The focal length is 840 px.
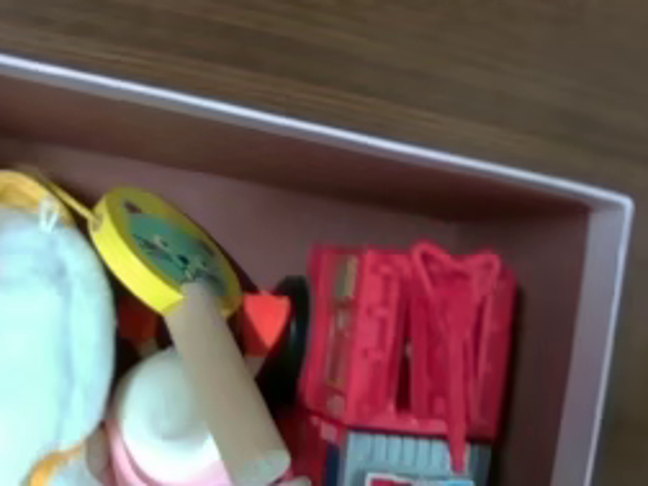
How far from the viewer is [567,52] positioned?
0.315 meters

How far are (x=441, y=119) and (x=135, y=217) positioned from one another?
0.404ft

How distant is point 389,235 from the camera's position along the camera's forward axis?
289mm

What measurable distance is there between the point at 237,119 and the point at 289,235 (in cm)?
9.0

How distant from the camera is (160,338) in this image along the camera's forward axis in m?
0.234

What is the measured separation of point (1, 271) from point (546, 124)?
19.9 cm

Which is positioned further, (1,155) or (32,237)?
(1,155)

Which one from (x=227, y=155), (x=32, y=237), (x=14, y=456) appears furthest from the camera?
(x=227, y=155)

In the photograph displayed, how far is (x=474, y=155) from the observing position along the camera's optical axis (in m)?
0.303

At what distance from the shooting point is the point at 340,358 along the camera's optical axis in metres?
0.220

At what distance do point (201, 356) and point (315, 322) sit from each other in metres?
0.040

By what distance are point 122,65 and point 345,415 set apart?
0.135 metres

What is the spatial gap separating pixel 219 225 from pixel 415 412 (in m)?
0.097

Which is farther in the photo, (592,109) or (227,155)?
(592,109)

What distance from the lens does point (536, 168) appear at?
310 mm

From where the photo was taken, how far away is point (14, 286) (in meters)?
0.202

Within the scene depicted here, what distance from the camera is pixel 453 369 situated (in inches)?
8.05

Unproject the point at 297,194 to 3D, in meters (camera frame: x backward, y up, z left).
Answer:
(-0.281, 0.016, 0.009)

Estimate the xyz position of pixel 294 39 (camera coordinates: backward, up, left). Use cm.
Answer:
(-28.5, 6.7, 1.0)

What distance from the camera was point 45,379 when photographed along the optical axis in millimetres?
196

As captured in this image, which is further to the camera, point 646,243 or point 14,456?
point 646,243

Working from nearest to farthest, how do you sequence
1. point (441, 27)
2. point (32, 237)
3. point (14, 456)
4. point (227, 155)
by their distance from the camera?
point (14, 456) < point (32, 237) < point (227, 155) < point (441, 27)

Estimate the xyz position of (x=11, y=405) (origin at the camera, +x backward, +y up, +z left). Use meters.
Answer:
(-0.192, -0.038, 0.074)
